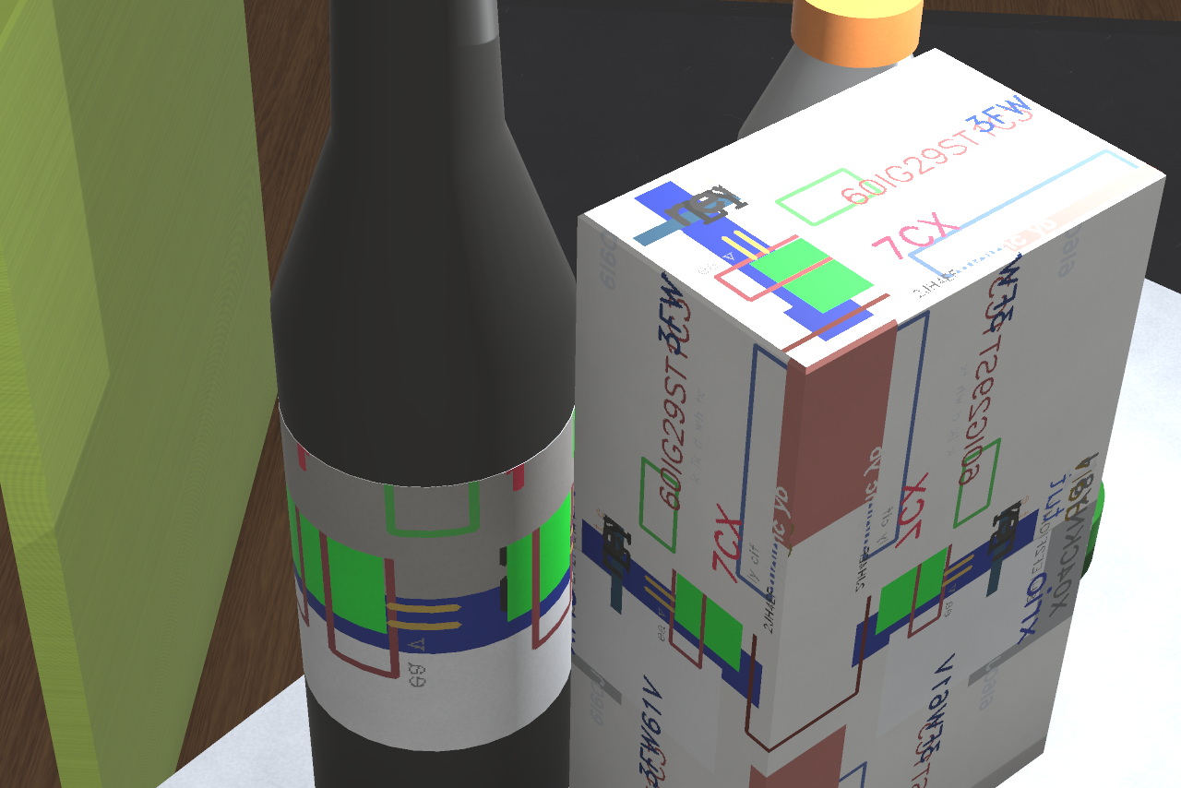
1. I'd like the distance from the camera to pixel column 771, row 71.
Roughly 153.1 centimeters.
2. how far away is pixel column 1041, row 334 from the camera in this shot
Roughly 42.8 centimeters.
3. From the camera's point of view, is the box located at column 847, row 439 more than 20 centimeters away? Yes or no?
Yes.
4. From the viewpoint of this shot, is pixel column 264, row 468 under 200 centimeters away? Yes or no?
No.
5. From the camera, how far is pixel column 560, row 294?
Roughly 42.9 centimeters.
